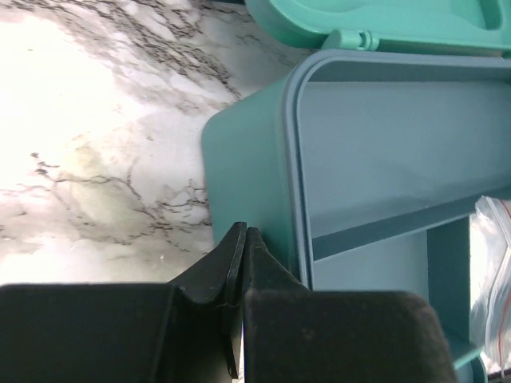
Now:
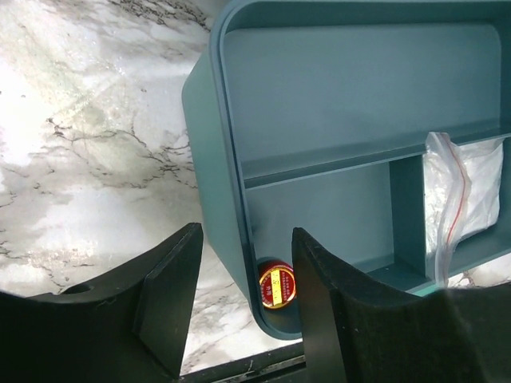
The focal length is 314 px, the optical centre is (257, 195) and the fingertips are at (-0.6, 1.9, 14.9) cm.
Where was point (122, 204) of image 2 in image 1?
[98, 261]
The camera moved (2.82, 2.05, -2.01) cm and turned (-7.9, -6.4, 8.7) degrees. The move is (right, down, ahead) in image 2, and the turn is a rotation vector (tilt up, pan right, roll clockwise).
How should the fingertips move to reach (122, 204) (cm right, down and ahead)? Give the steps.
In image 1: (98, 261)
Lens distortion: small
With the camera's turn undone = (98, 261) rotated by (7.9, 6.4, -8.7) degrees = (150, 234)
Parallax in y = 234 - 204 = 30 px
Pixels from centre = 234 - 195 = 39 px
Depth = (focal length × move down - pixels from centre × move ahead) / parallax = (314 × 2.05 - 39 × (-2.01)) / 30 = (643.7 - (-78.39)) / 30 = 722.09 / 30 = 24.1 cm
Right of the camera = (x - centre x) × depth / focal length = (122 - 257) × 24.1 / 314 = -10.4 cm
Down from the camera = (y - centre y) × depth / focal length = (204 - 195) × 24.1 / 314 = 0.7 cm
Offset = (right, down, depth) - fingertips = (-10.4, 0.7, 24.1) - (-0.6, 1.9, 14.9) = (-9.8, -1.2, 9.2) cm
Would the fingertips close on that exact spot? no
